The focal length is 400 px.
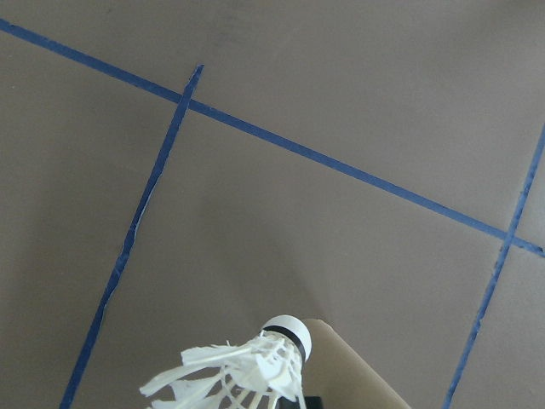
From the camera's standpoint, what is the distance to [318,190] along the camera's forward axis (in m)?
0.423

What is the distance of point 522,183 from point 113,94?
0.458 metres

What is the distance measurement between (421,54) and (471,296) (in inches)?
10.94

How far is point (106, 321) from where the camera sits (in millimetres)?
391

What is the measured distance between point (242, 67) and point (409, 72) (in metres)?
0.182

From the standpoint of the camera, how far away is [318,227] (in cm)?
42.5

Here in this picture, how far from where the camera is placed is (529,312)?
47.5 cm

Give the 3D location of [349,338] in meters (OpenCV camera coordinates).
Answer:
(0.084, 0.138, 0.436)

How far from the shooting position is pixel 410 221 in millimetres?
443

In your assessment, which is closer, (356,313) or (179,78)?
(179,78)

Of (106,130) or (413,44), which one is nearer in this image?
(106,130)

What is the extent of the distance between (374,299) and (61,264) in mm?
321

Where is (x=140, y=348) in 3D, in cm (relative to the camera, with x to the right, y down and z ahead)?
(-13.0, 13.5, 39.8)

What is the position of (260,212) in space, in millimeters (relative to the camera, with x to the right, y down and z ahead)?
(-12, 1, 413)

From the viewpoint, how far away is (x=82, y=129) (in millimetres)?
379

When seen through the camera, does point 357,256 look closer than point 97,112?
No

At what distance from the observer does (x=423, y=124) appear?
0.442 metres

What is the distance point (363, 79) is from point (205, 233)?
23.2cm

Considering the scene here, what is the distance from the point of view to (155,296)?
0.398 meters

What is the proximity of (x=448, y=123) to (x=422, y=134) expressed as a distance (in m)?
0.033

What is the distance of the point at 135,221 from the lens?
0.392 meters
